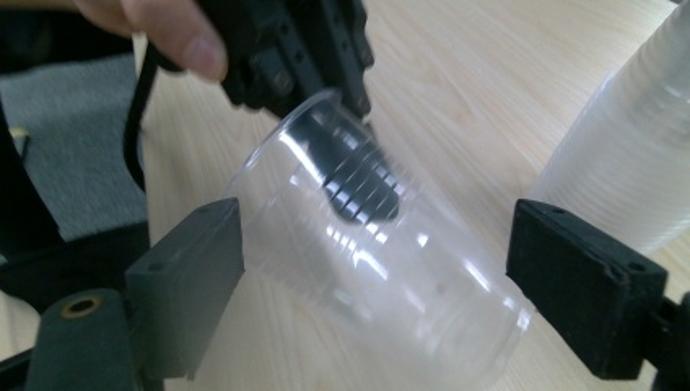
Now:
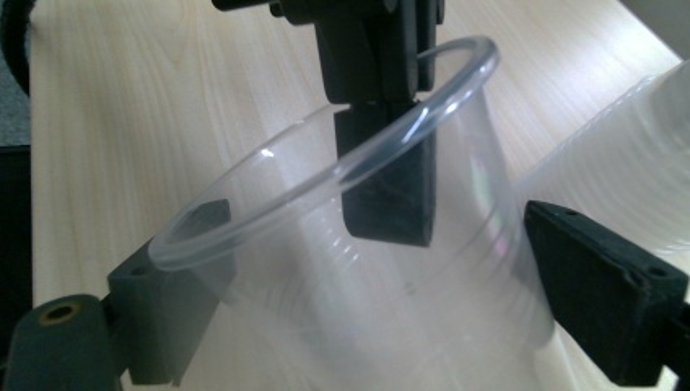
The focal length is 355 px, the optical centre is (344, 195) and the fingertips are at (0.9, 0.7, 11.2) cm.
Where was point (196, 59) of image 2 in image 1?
[251, 133]
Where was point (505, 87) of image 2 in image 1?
[522, 100]
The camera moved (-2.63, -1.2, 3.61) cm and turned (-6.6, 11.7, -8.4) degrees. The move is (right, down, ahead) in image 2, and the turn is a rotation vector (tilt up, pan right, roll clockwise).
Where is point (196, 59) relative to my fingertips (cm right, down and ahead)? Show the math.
In image 1: (251, 133)
Lens distortion: small, but the shift is too small to rely on once the turn is undone
Estimated depth ≈ 21.7 cm
Right of the camera = (x - centre x) × depth / focal length = (196 - 344) × 21.7 / 355 = -9.0 cm
Down from the camera = (y - centre y) × depth / focal length = (59 - 195) × 21.7 / 355 = -8.3 cm
From the fingertips = (right, down, depth) - fingertips = (-9.0, -8.3, 21.7) - (0.9, 0.7, 11.2) = (-9.9, -9.0, 10.5) cm
Between the fingers? no
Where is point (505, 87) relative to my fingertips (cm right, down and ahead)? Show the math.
In image 1: (522, 100)
Lens distortion: small
With the camera's turn undone = (522, 100) rotated by (6.6, -11.7, 8.4) degrees = (457, 85)
Parallax in x = 457 - 505 = -48 px
Pixels from centre = 457 - 344 = 113 px
Depth = (focal length × move right - pixels from centre × move ahead) / parallax = (355 × (-2.63) - 113 × 3.61) / (-48) = (-933.65 - 407.93) / (-48) = -1341.58 / (-48) = 27.9 cm
Right of the camera = (x - centre x) × depth / focal length = (505 - 344) × 27.9 / 355 = 12.7 cm
Down from the camera = (y - centre y) × depth / focal length = (87 - 195) × 27.9 / 355 = -8.5 cm
From the fingertips = (right, down, depth) - fingertips = (12.7, -8.5, 27.9) - (0.9, 0.7, 11.2) = (11.8, -9.2, 16.7) cm
Between the fingers? no
